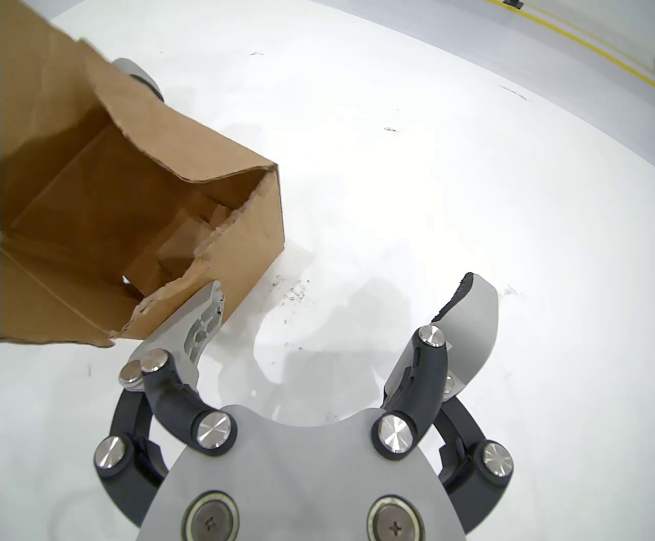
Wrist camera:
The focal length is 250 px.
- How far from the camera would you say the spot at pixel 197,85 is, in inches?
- 9.4 in.
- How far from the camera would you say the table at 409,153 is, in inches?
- 7.9 in.
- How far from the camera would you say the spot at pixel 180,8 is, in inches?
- 11.8 in.
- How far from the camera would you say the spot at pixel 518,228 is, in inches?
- 6.8 in.
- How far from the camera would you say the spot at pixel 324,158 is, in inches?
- 7.9 in.
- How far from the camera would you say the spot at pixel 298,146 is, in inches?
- 8.1 in.
